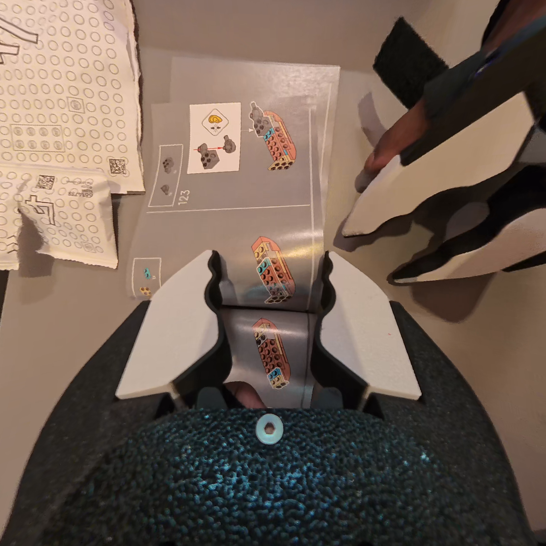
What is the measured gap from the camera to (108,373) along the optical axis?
0.063 metres

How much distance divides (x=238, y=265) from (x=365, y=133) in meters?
0.139

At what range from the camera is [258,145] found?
175 mm

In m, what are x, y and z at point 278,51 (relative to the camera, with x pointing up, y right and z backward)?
(0.166, 0.004, -0.172)

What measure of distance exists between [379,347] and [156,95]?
231 millimetres

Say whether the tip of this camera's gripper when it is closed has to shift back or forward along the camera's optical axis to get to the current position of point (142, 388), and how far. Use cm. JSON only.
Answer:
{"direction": "back", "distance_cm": 8.3}

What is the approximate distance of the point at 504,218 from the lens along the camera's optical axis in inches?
4.61

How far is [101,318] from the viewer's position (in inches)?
7.73

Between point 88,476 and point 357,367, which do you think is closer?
point 88,476

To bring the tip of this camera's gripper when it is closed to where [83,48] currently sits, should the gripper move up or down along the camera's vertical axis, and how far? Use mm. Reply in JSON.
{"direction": "up", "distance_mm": 147}

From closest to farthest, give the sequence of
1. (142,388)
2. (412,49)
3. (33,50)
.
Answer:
(142,388) → (412,49) → (33,50)

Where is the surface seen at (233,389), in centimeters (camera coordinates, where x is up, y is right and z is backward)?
(-8.2, -2.8, -16.1)

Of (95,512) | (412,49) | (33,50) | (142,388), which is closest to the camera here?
(95,512)

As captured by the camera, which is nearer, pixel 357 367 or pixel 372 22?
pixel 357 367

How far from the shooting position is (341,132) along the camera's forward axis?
0.174 meters

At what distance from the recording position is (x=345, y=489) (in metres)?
0.041

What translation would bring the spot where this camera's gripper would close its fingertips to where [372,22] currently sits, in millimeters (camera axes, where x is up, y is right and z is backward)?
(171, 74, -25)

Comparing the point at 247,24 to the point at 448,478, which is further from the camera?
the point at 247,24

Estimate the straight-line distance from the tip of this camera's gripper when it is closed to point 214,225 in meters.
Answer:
0.052

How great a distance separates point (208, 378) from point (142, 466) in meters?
0.027

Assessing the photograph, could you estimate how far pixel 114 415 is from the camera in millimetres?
54

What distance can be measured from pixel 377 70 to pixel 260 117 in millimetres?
82

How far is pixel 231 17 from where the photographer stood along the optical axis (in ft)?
0.563

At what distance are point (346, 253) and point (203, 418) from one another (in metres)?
0.158

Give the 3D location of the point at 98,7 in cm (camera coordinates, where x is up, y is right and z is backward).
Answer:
(18.6, -12.3, -16.1)

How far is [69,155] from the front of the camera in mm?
172
